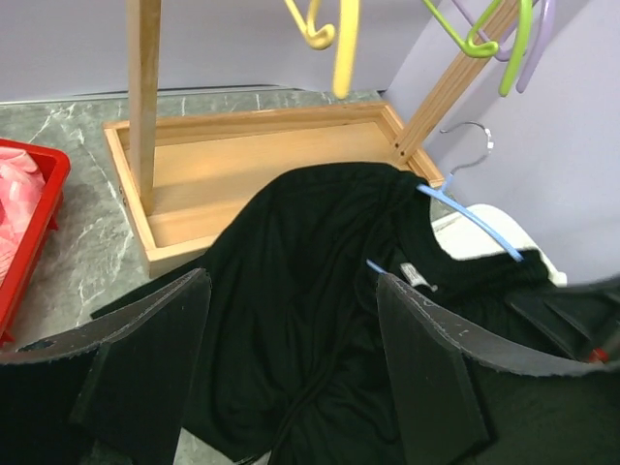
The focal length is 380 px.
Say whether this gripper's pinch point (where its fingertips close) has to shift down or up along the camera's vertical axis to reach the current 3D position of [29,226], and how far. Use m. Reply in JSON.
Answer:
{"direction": "up", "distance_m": 0.027}

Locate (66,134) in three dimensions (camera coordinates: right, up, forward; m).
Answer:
(-0.368, 0.153, 0.570)

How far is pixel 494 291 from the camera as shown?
0.379m

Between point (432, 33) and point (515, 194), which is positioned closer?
point (515, 194)

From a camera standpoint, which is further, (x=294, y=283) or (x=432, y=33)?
(x=432, y=33)

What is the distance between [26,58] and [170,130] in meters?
0.214

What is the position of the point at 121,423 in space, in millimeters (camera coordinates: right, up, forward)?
(-41, -41, 81)

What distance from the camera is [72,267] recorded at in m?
0.472

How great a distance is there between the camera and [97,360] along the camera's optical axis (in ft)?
0.236

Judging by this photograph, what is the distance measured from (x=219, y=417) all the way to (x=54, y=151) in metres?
0.373

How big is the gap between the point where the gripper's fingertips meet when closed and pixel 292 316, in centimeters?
34.1

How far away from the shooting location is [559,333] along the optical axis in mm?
335

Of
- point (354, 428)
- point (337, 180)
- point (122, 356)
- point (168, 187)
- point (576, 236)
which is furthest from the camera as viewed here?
point (576, 236)

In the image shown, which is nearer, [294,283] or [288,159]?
[294,283]

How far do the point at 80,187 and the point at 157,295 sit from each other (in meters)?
0.512

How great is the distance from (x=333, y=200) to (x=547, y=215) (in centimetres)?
47.4

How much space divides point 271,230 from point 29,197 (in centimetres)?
27.8

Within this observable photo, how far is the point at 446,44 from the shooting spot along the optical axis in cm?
79.6

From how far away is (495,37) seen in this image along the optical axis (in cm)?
57.4

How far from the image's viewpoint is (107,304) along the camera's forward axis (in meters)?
0.462

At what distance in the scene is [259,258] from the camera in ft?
1.557

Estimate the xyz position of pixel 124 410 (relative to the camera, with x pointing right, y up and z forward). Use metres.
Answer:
(-0.041, -0.039, 0.083)

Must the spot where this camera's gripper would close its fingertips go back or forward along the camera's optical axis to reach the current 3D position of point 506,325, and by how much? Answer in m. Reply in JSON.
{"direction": "forward", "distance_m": 0.220}

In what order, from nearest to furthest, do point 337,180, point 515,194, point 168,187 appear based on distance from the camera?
point 337,180, point 168,187, point 515,194

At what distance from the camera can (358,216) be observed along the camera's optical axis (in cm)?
47.5

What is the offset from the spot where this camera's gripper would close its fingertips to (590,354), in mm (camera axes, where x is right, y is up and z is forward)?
(243, -82, 166)

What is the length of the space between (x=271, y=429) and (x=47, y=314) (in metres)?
0.291
